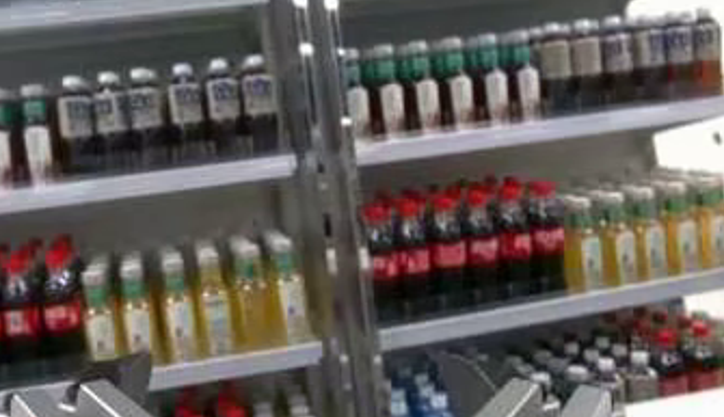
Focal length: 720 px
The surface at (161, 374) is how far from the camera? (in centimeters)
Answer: 125 cm
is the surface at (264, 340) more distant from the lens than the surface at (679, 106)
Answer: No
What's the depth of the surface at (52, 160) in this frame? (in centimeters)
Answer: 125 cm
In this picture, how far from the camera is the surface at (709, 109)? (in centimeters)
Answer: 159 cm
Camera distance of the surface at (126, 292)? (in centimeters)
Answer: 127 cm
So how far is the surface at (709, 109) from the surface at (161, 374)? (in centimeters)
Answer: 124 cm
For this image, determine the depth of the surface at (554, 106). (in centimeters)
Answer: 155 cm
